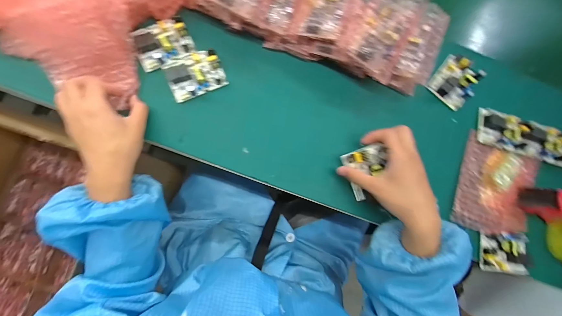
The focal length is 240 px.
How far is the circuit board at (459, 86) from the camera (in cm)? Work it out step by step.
Edges: (471, 61), (440, 100)
Actual size ≈ 8.6 cm
Size in pixels = √((471 − 440)² + (100 − 61)²) = 50 px
Distance from the camera = focal length × actual size ÷ size in pixels = 240 × 8.6 ÷ 50 = 41.3 cm
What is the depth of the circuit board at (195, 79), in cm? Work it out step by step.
Edges: (167, 83), (220, 62)
Actual size ≈ 8.5 cm
Size in pixels = √((220 − 167)² + (83 − 62)²) = 57 px
Distance from the camera = focal length × actual size ÷ size in pixels = 240 × 8.5 ÷ 57 = 35.8 cm
